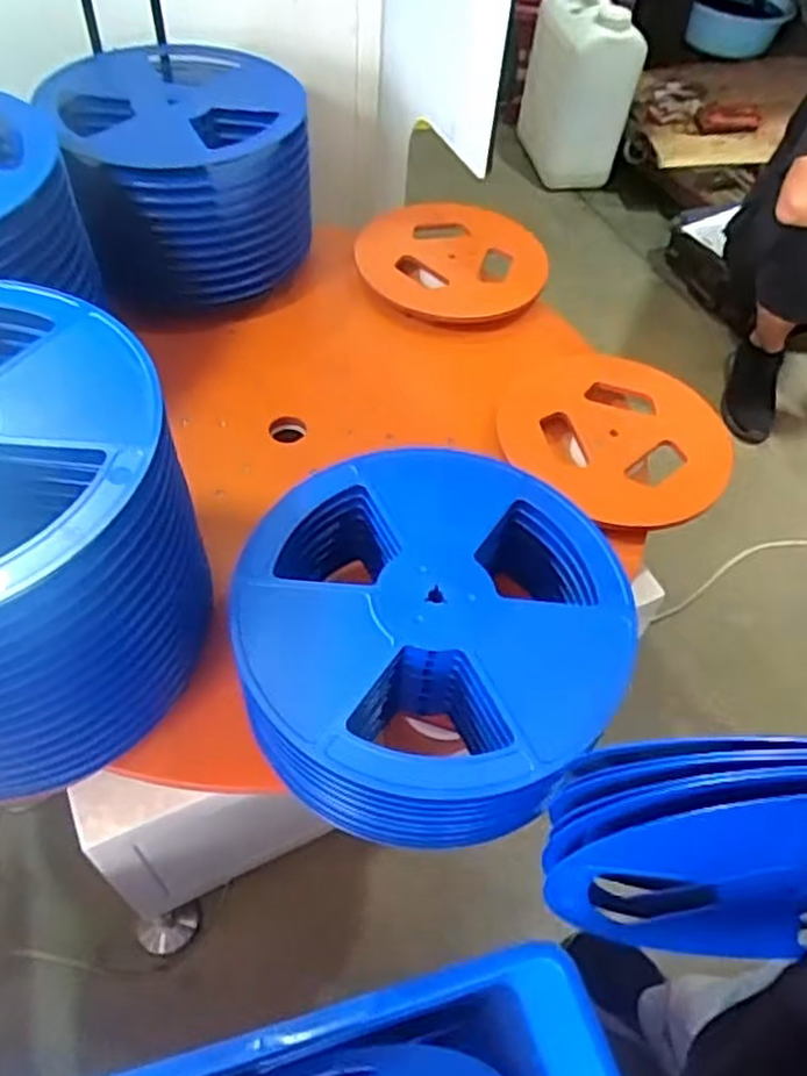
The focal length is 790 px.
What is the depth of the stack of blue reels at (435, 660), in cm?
68.1
